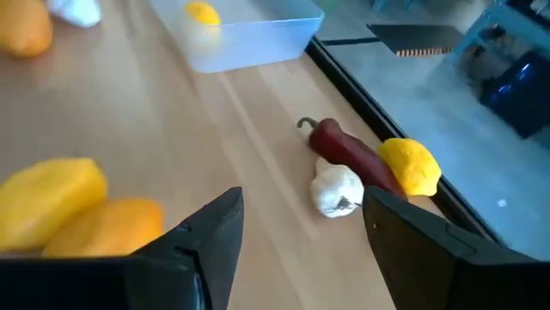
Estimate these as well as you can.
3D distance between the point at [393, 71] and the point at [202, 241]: 2.67m
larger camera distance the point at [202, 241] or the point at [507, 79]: The point at [507, 79]
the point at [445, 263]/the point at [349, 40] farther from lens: The point at [349, 40]
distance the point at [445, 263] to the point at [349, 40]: 2.77m
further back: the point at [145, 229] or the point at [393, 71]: The point at [393, 71]
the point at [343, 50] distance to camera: 2.40m
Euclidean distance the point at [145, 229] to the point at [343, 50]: 2.51m
